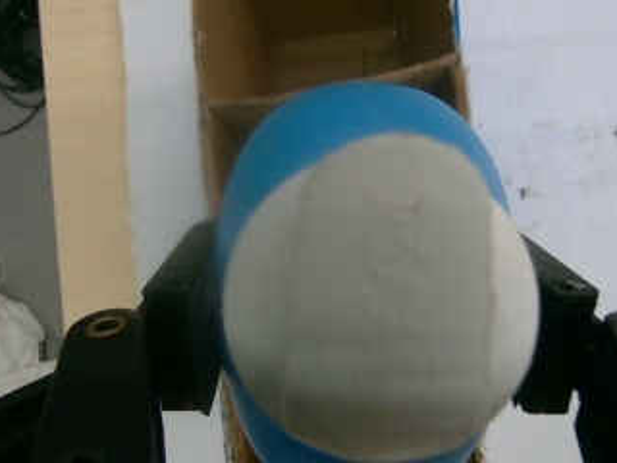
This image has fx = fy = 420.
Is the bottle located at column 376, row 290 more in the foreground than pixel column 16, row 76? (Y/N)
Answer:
Y
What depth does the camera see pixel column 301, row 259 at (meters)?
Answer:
0.065 m
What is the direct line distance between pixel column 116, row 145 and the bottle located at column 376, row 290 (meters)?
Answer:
0.358 m
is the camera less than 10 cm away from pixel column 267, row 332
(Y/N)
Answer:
Y
